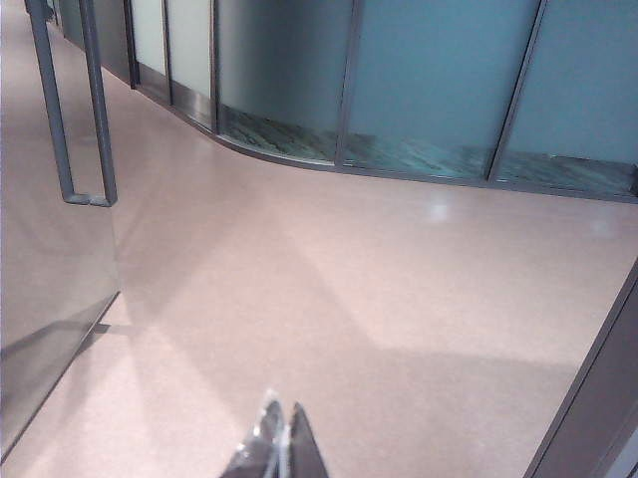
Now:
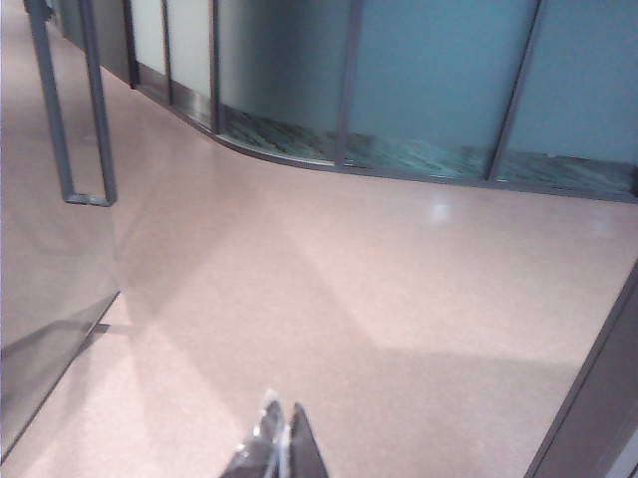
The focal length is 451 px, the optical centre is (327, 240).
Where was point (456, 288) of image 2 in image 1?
[456, 288]
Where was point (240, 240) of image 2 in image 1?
[240, 240]
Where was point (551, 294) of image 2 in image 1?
[551, 294]
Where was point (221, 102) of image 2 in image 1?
[221, 102]
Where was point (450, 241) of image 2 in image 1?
[450, 241]
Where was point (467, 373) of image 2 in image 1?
[466, 374]
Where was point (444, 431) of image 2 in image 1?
[443, 431]
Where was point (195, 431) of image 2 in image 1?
[195, 431]
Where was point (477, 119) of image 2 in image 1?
[477, 119]
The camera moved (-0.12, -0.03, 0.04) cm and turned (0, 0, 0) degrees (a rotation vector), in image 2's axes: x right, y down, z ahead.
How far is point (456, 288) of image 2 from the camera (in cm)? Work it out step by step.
In image 1: (456, 288)
Lens distortion: small
With the camera's turn undone = (456, 288) rotated by (0, 0, 0) degrees = (456, 288)
Shift in x = 456 - 456 = 0 px, too small to triangulate
Estimated depth ≈ 168.8 cm
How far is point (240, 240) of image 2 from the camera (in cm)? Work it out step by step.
In image 1: (240, 240)
Lens distortion: small
With the camera's turn undone = (240, 240) rotated by (0, 0, 0) degrees = (240, 240)
Shift in x = 240 - 240 = 0 px, too small to triangulate
Estimated depth ≈ 181.5 cm
